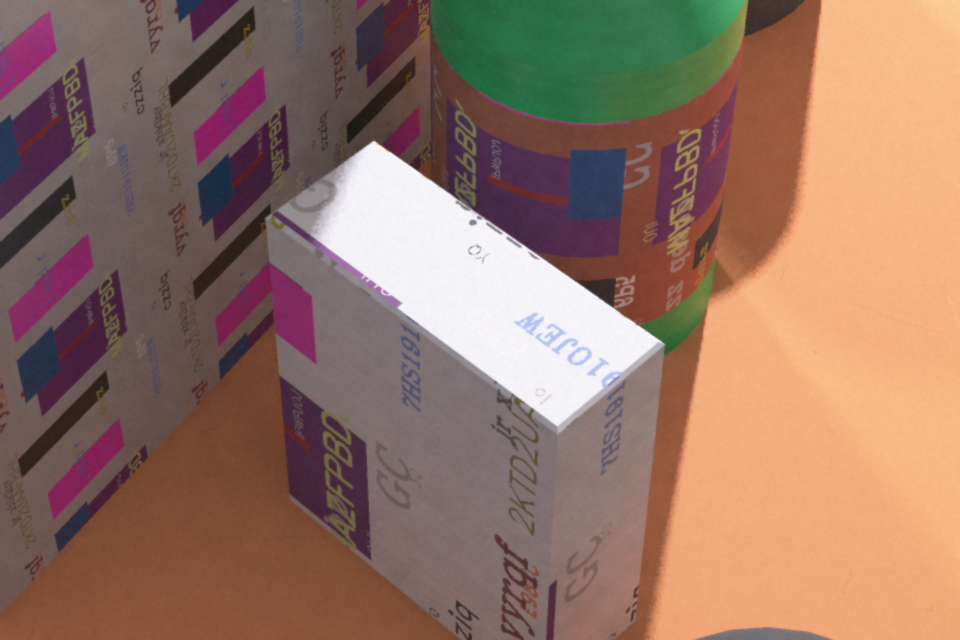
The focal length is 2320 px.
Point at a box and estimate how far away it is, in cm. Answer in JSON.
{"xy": [461, 407], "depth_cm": 40.1}
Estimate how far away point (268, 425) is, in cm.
49.1
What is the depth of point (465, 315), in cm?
39.8
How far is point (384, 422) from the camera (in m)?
0.43
